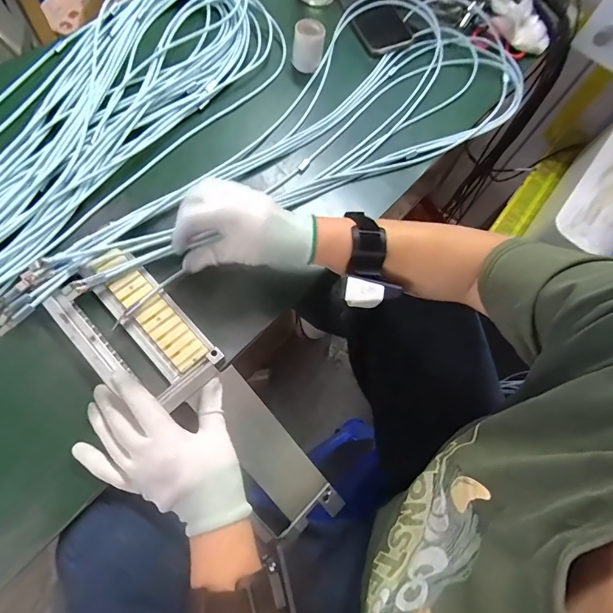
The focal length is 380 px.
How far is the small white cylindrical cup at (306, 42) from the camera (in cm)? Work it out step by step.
Endpoints: (311, 18), (305, 74)
Physical size ≈ 8.1 cm
Size in pixels = √((311 - 305)² + (74 - 18)²) = 56 px
Depth = focal length · physical size / size in pixels = 380 · 8.1 / 56 = 55.0 cm
